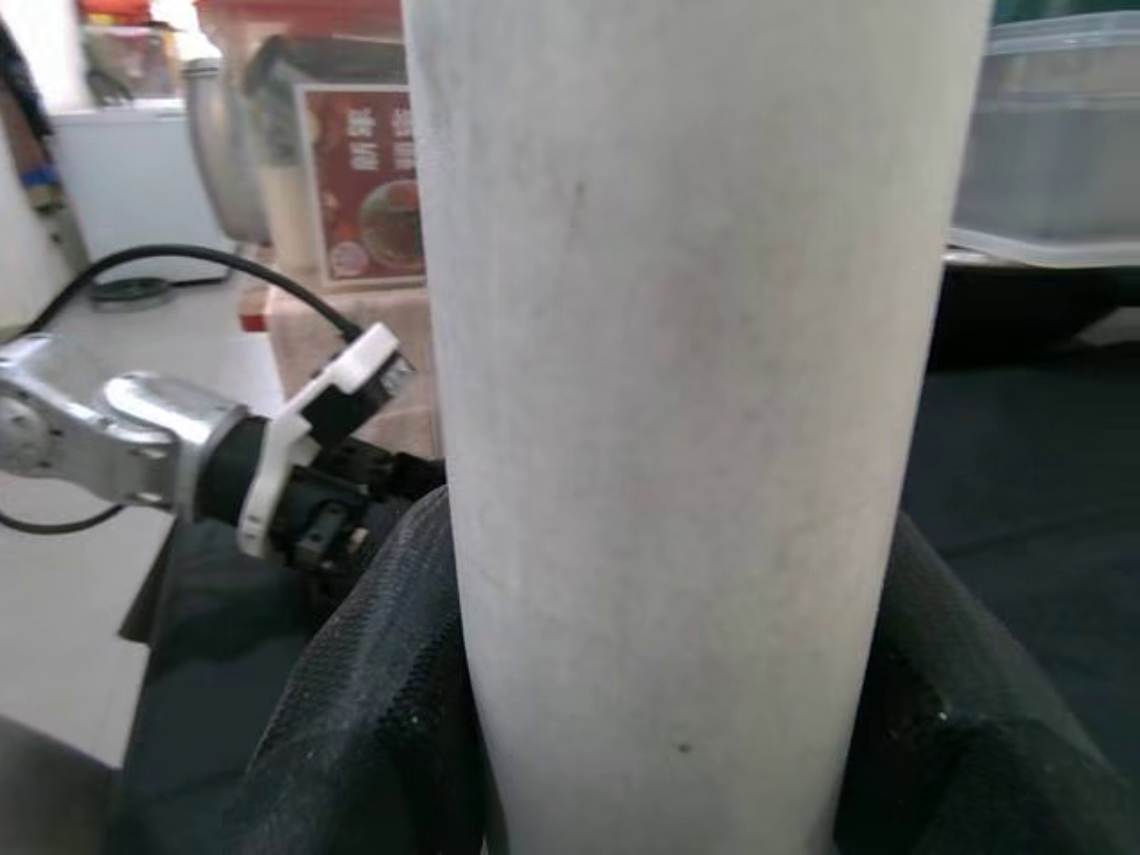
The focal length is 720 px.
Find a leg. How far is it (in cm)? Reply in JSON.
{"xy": [697, 408], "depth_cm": 5.0}
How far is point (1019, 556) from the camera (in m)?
0.33
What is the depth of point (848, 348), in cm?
5.1
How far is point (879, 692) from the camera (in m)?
0.06
